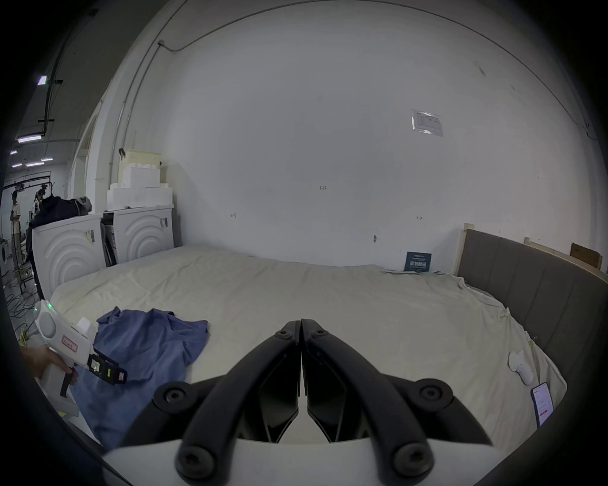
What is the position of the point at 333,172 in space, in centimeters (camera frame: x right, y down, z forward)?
(17.3, -42.6, 102.0)

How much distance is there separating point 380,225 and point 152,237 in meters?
1.627

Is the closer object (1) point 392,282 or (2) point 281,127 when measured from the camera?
(1) point 392,282

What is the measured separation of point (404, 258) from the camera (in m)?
1.010

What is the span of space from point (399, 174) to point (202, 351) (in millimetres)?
1207

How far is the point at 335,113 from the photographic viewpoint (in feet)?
3.068

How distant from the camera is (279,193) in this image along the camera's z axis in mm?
1124

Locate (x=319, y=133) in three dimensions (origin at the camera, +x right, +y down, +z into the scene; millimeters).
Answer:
(92, -689, 988)

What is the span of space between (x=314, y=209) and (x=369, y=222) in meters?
0.345

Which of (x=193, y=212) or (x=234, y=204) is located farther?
(x=193, y=212)

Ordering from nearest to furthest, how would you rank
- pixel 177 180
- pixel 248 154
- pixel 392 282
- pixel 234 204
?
pixel 392 282 → pixel 248 154 → pixel 234 204 → pixel 177 180

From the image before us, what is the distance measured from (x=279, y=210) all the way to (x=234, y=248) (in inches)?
17.97

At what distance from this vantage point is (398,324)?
0.476 meters

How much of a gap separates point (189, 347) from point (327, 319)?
40.7 cm

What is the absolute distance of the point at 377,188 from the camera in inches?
38.40

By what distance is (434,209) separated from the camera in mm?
906

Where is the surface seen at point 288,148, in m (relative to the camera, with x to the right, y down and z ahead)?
(-0.106, -0.611, 1.052)

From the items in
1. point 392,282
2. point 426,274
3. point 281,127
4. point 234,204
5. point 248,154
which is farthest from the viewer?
point 234,204

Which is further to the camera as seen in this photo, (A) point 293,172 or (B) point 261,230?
(B) point 261,230

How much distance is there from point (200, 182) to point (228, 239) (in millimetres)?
545

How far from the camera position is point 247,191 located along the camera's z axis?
117.4cm

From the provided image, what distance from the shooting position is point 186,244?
1418 mm

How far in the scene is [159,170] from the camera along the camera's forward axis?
1.084 metres
